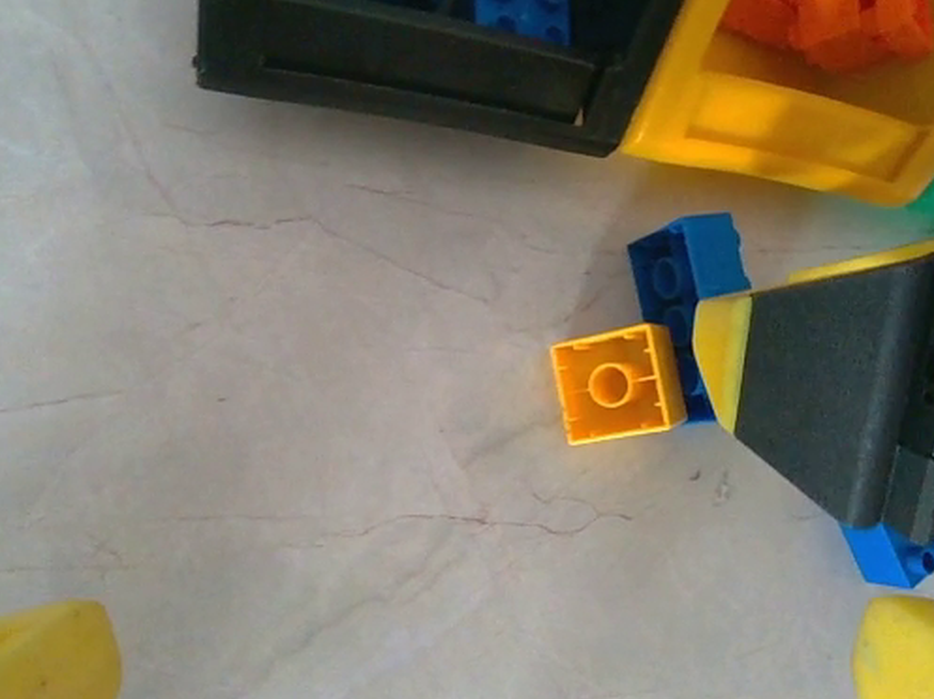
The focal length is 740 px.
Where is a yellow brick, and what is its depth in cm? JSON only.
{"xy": [615, 386], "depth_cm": 22.4}
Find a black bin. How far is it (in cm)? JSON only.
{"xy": [416, 76], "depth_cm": 19.7}
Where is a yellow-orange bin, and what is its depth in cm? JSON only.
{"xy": [790, 121], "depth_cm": 23.0}
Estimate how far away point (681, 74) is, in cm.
20.7
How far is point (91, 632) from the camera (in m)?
0.088
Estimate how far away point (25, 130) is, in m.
0.192
